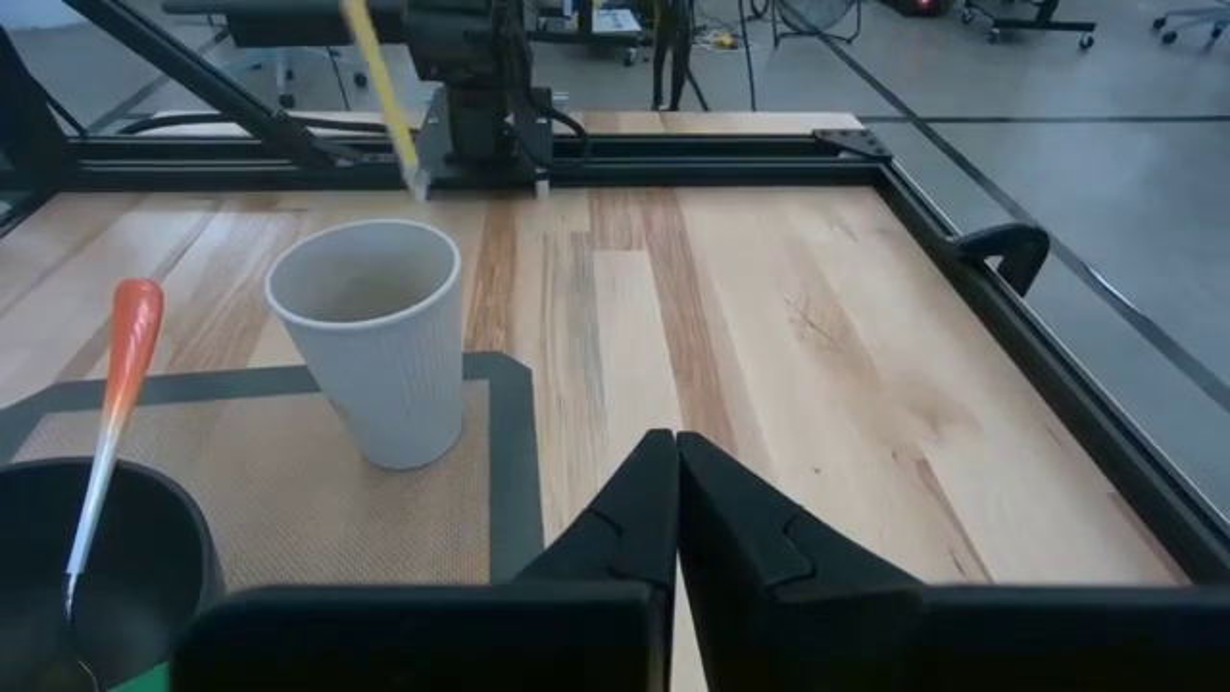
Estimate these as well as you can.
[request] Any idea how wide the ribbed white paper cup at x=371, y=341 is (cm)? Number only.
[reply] 6.8
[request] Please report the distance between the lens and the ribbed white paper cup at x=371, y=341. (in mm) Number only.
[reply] 249
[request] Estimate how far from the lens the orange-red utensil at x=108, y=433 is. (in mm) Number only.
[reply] 228
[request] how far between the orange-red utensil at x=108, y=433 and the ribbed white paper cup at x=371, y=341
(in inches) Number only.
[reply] 3.9
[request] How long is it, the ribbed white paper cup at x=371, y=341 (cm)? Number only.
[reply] 11.6
